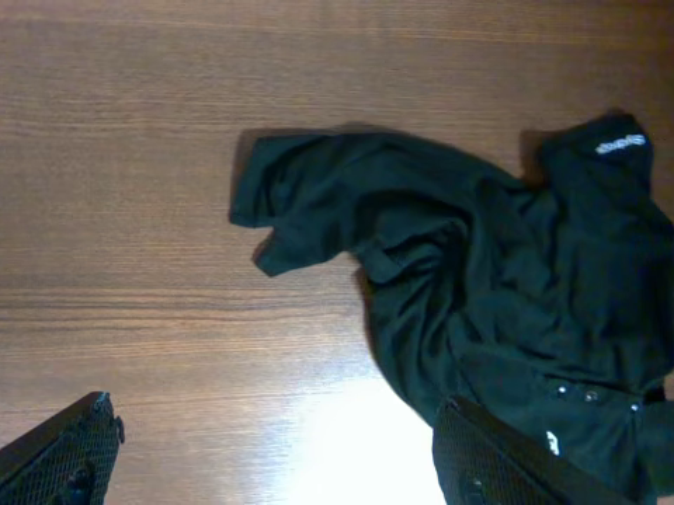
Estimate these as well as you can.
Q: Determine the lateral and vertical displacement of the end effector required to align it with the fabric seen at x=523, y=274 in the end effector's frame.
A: 24.8 cm right / 13.8 cm down
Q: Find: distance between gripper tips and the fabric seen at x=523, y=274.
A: 43.9 cm
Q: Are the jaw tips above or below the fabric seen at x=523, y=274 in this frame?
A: below
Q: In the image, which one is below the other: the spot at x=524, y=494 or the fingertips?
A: the spot at x=524, y=494
